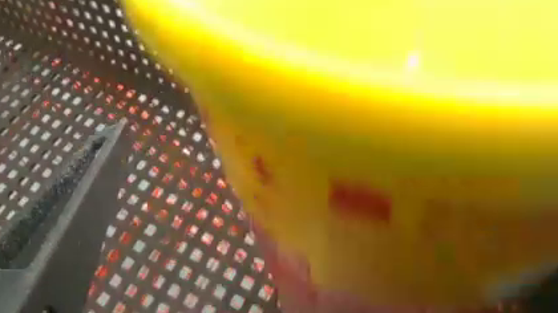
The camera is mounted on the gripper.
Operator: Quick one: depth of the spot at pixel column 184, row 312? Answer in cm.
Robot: 23.8 cm
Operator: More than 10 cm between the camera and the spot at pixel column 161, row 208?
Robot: yes
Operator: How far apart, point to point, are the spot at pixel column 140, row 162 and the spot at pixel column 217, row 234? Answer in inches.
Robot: 2.9 in
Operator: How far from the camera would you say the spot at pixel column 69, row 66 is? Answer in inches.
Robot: 13.0 in
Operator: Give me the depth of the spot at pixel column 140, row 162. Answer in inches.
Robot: 11.2 in
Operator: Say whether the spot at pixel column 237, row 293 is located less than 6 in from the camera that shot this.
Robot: no
